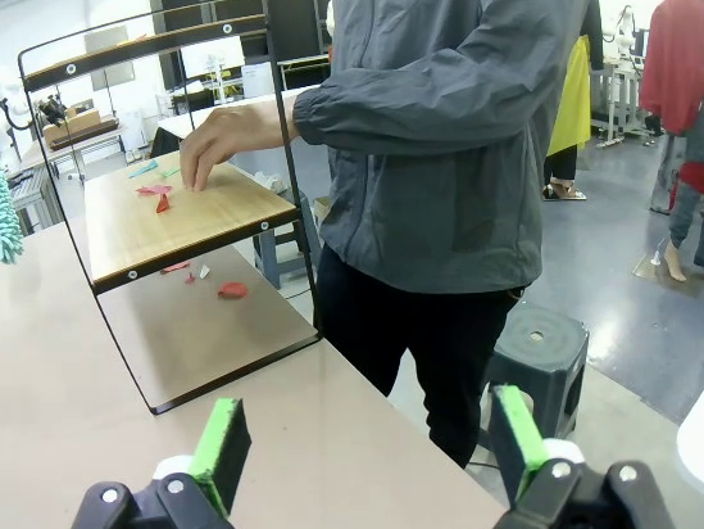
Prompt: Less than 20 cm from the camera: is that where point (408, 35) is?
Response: no

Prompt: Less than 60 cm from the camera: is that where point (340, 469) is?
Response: yes

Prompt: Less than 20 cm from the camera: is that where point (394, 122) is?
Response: no

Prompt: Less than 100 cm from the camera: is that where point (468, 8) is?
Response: yes

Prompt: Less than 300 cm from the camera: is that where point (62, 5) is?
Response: no

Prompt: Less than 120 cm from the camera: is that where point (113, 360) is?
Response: yes

